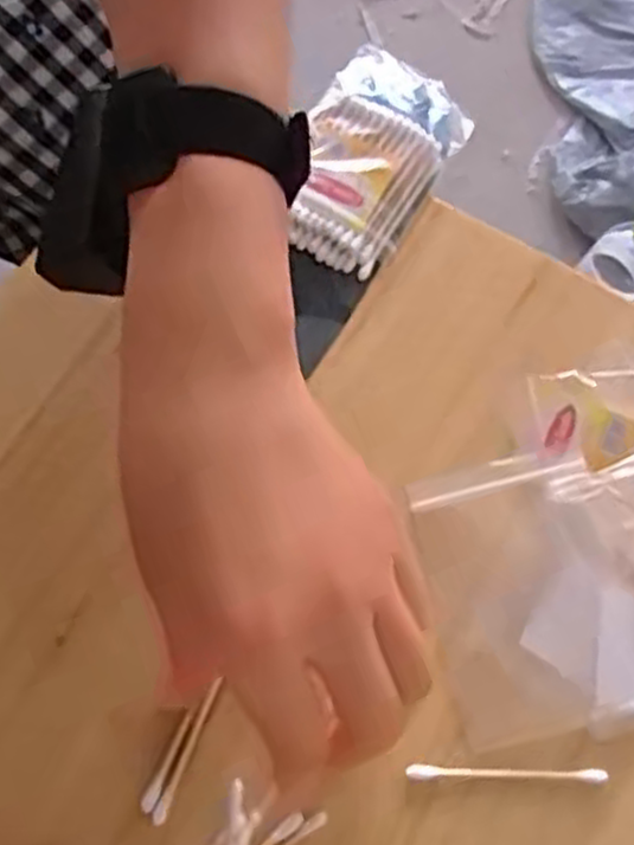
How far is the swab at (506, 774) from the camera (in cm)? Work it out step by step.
Edges: (404, 773), (609, 775)
Physical size ≈ 7.2 cm
Apparent size = √((609 - 404)² + (775 - 773)²) = 205 px
Focal length ≈ 880 px
Depth = focal length × physical size / apparent size = 880 × 7.2 / 205 = 30.9 cm
